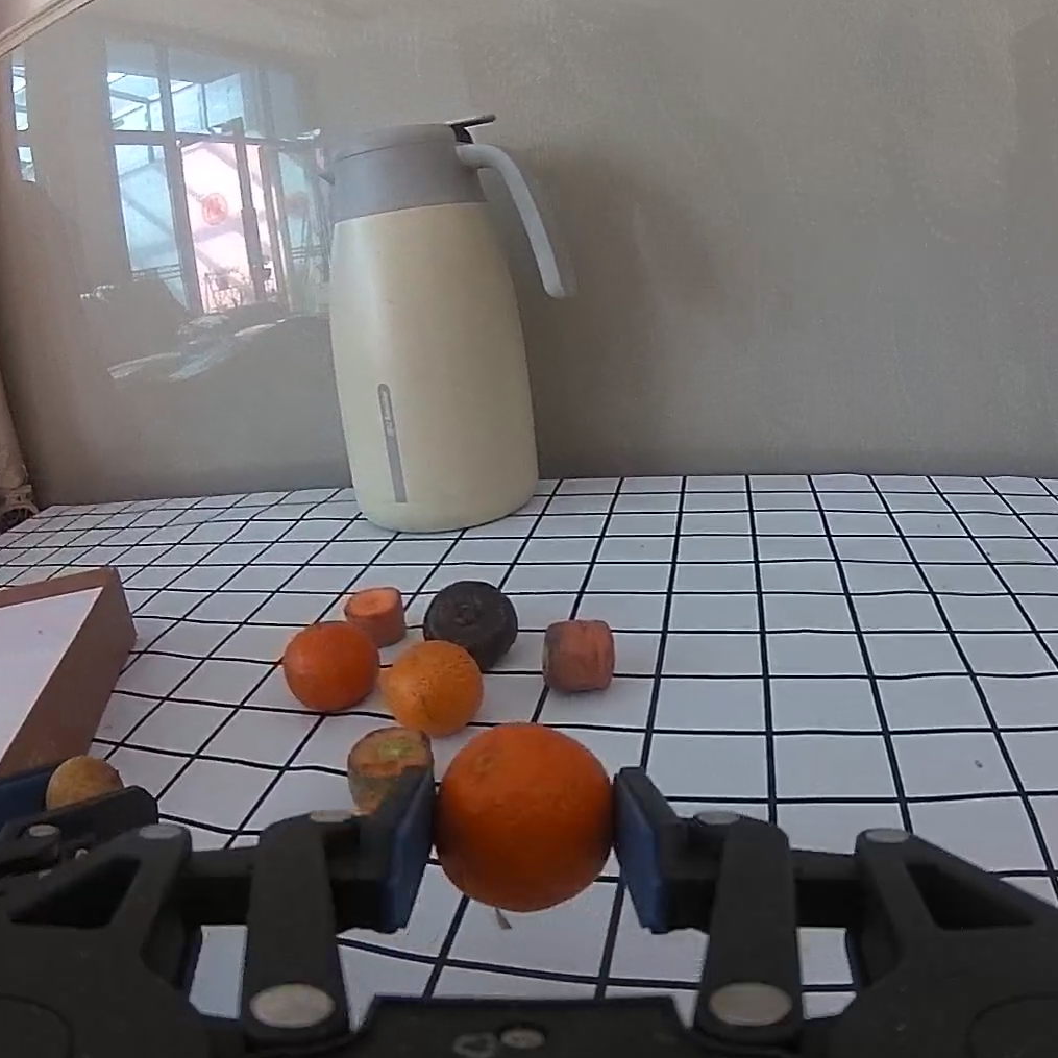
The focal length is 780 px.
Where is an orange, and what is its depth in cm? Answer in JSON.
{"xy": [525, 816], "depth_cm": 12.1}
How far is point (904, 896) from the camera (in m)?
0.072
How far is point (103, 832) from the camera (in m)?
0.176
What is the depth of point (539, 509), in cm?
53.3
